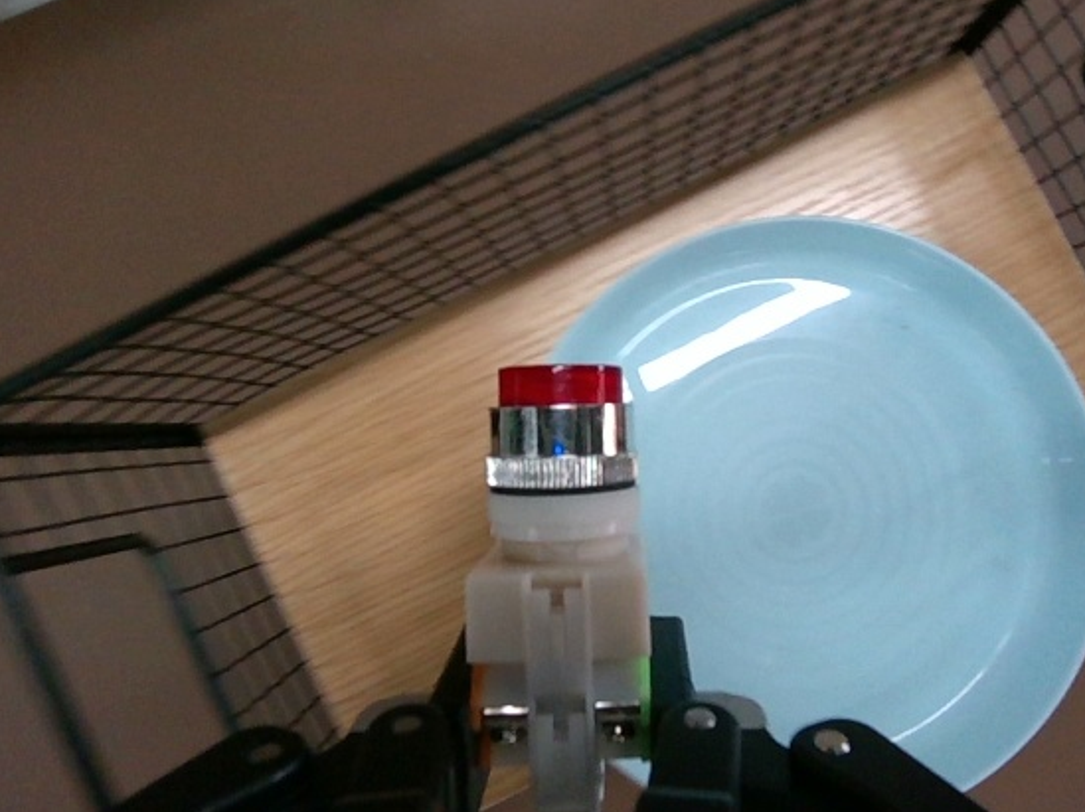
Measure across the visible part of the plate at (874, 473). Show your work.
Physical size: about 17.9 cm
Edge pixels: (758, 223), (978, 781)
Size in the image = sqrt((978 - 758)^2 + (781 - 223)^2) = 600 px
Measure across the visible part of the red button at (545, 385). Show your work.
Physical size: about 2.0 cm
Edge pixels: (498, 387), (621, 383)
Size in the image = sqrt((621 - 498)^2 + (387 - 383)^2) = 123 px
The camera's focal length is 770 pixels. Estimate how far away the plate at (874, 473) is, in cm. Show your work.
Depth = focal length * physical size / size in the image = 770 * 17.9 / 600 = 23.0 cm
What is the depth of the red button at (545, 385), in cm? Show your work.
Depth = focal length * physical size / size in the image = 770 * 2.0 / 123 = 12.5 cm
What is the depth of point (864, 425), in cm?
24.6
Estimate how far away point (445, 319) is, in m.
0.245
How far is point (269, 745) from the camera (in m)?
0.110
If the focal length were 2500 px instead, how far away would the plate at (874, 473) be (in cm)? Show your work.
Depth = focal length * physical size / size in the image = 2500 * 17.9 / 600 = 74.6 cm
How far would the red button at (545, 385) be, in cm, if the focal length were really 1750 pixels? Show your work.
Depth = focal length * physical size / size in the image = 1750 * 2.0 / 123 = 28.5 cm
